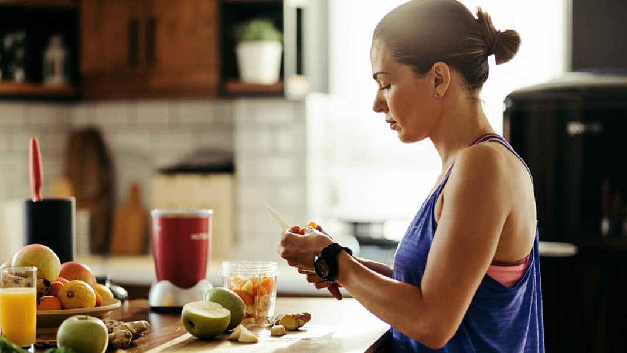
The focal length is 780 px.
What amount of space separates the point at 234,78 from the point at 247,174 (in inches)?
19.1

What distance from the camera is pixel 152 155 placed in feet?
14.2

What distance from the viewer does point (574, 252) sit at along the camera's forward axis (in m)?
2.81

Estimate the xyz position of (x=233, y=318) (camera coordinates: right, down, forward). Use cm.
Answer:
(-16, 29, 159)

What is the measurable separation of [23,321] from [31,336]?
0.13 feet

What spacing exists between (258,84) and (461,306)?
2599 mm

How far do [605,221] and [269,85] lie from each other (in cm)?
170

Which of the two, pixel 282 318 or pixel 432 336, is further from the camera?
pixel 282 318

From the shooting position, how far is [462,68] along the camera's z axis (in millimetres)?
1499

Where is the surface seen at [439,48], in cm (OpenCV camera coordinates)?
(24, -24, 148)

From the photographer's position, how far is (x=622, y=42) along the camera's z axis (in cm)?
323

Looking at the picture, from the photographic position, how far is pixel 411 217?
3.90 metres

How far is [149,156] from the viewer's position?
14.2 feet

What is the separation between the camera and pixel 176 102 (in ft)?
14.0

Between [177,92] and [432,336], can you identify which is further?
[177,92]

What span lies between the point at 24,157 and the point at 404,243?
3249mm

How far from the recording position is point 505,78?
381 cm

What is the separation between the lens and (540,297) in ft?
5.33

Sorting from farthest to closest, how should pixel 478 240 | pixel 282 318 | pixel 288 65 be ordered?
pixel 288 65
pixel 282 318
pixel 478 240

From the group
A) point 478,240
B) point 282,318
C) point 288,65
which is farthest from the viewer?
point 288,65

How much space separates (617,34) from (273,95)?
1.57m

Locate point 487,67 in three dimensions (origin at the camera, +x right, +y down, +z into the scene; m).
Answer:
(0.34, -0.22, 1.55)

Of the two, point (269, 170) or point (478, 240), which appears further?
point (269, 170)
